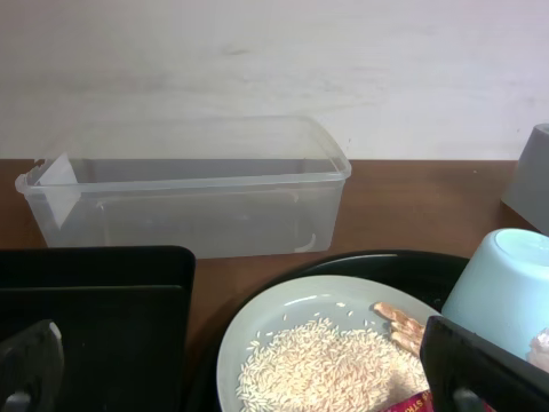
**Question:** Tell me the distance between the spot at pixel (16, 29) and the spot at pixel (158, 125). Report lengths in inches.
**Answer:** About 9.1 in apart.

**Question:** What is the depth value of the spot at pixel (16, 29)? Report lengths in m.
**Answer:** 0.490 m, roughly.

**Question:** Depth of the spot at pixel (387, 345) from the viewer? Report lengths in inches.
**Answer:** It's 11.5 in away.

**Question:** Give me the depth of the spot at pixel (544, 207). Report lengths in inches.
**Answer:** About 17.3 in from the camera.

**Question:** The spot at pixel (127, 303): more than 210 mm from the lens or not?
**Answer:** yes

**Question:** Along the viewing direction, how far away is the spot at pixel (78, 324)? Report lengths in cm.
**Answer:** I'd estimate 30.1 cm.

